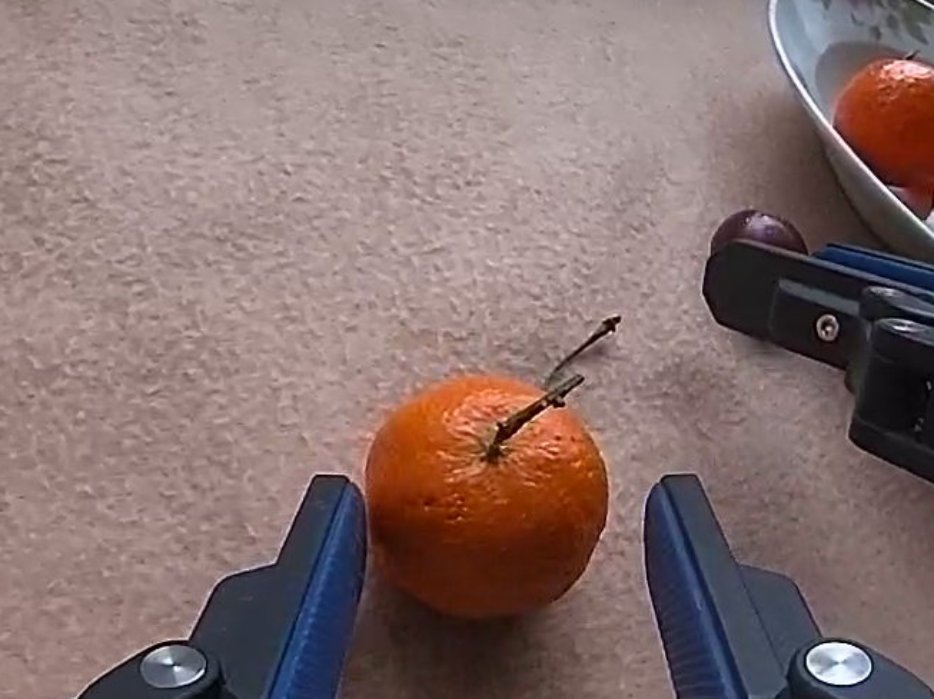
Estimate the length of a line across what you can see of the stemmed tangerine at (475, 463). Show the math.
Actual size ~ 3.5 cm
Endpoints: (367, 457), (607, 471)
Size in the image = sqrt((607 - 367)**2 + (471 - 457)**2) = 240 px
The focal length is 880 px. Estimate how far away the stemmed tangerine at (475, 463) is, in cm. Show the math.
Distance from the camera = focal length * actual size / size in the image = 880 * 3.5 / 240 = 12.8 cm
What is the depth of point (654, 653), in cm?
13.8
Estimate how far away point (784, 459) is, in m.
0.177
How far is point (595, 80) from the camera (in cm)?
24.8
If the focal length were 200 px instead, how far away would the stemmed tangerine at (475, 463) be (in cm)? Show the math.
Distance from the camera = focal length * actual size / size in the image = 200 * 3.5 / 240 = 2.9 cm
